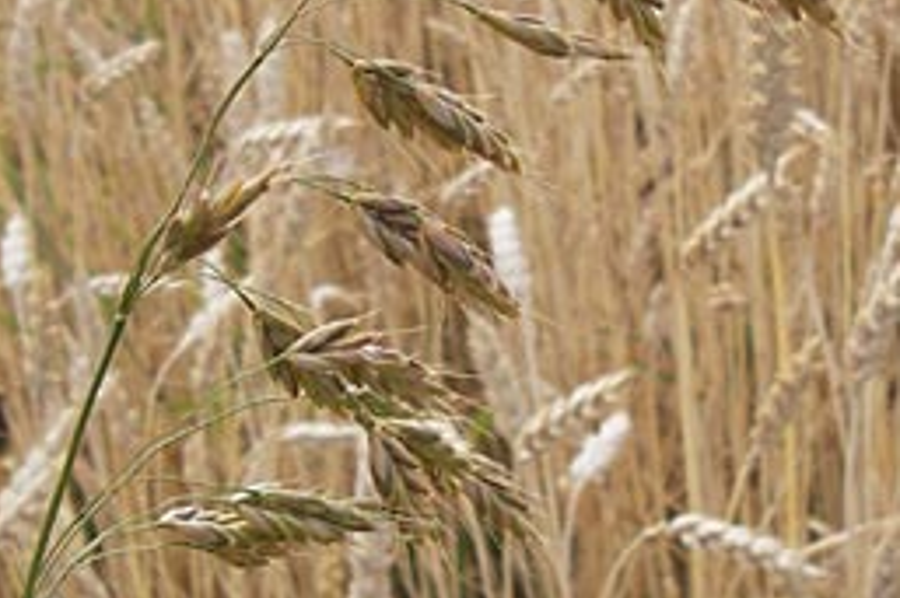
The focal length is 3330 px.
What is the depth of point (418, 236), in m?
0.341
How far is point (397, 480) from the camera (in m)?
0.347
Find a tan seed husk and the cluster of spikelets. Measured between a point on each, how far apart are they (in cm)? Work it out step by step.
Tan seed husk: pixel (544, 36), depth: about 33.8 cm
Cluster of spikelets: pixel (435, 246), depth: about 34.0 cm
Difference across the image: about 2.4 cm
Depth difference = 34.0 - 33.8 = 0.2 cm
Distance = sqrt(difference across the image^2 + depth difference^2) = sqrt(2.4^2 + 0.2^2) = 2.4 cm
